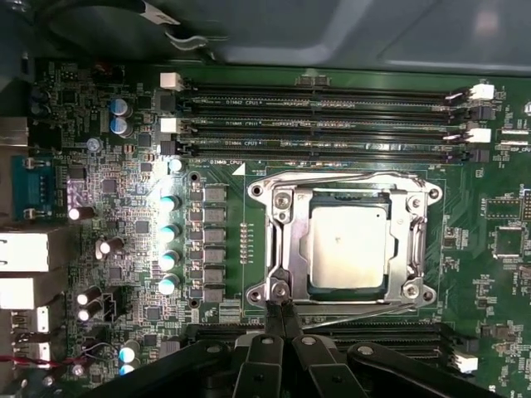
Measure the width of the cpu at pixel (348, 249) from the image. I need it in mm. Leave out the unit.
41
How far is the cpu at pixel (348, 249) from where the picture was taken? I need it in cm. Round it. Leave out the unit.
17
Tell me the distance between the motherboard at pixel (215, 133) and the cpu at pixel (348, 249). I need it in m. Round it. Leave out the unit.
0.09
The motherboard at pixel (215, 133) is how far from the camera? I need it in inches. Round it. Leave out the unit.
7
